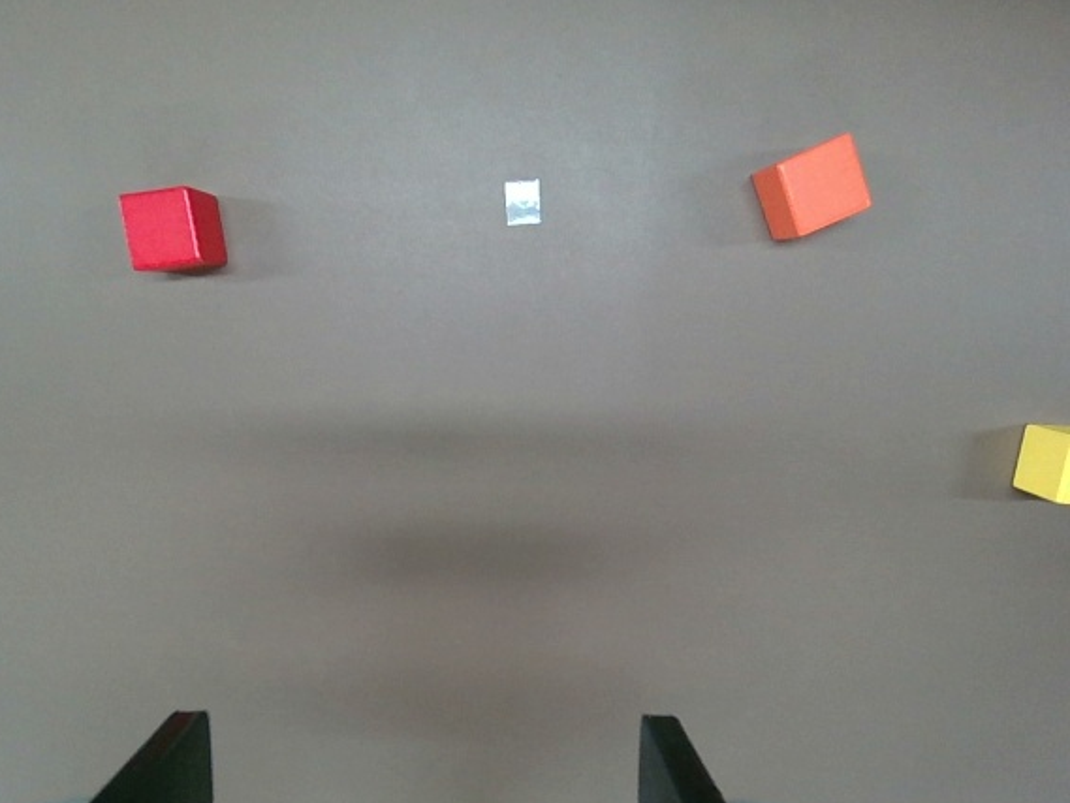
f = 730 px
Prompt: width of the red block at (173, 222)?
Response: about 2.4 inches

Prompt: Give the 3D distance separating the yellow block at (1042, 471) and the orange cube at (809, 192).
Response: about 11.0 inches

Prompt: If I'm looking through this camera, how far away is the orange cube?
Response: about 18.5 inches

